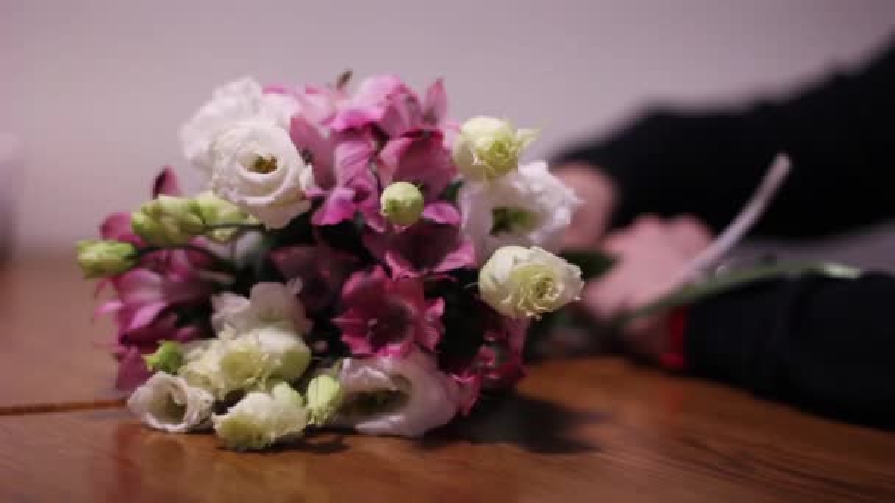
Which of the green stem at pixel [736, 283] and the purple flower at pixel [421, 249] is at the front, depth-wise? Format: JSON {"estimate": "purple flower"}
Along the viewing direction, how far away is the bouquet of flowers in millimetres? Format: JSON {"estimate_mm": 720}
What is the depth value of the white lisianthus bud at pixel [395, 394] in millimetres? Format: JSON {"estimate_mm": 711}
